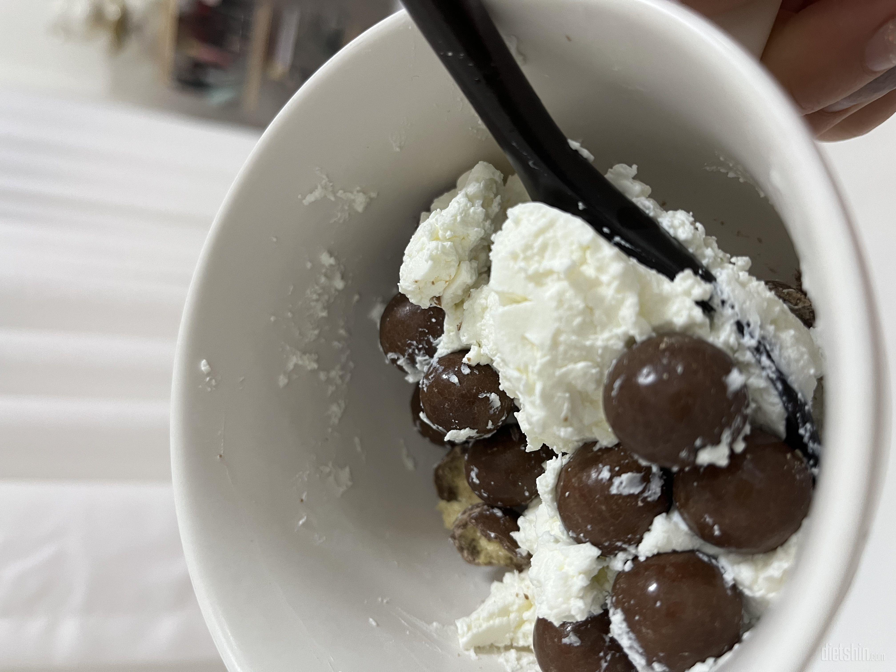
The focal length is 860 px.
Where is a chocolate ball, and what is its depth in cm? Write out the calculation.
Position in the image: (674, 400)
Opposite edges: (604, 403), (745, 394)
Span in pixels = √((745 - 604)² + (403 - 394)²) = 141 px
Actual span ≈ 2.0 cm
Depth = focal length × actual span / span in pixels = 860 × 2.0 / 141 = 12.2 cm
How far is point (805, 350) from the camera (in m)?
0.135
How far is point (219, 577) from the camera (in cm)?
15.7
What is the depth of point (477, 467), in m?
0.173
